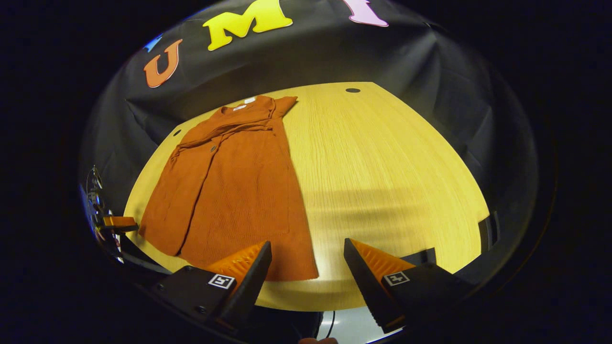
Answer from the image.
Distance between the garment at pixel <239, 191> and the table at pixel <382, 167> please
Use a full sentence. The segment joining the garment at pixel <239, 191> and the table at pixel <382, 167> has a length of 24.7 cm.
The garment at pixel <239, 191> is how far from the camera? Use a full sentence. From the viewpoint of this photo, the garment at pixel <239, 191> is 24.9 cm away.
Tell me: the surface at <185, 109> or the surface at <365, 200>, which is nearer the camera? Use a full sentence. Comparing the surface at <185, 109> with the surface at <365, 200>, the nearer to the camera is the surface at <365, 200>.
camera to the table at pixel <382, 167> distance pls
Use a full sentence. The table at pixel <382, 167> appears at a camera distance of 23.2 cm.
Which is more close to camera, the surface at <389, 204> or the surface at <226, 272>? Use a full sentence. The surface at <389, 204> and the surface at <226, 272> differ in depth, and the closer of them is the surface at <226, 272>.
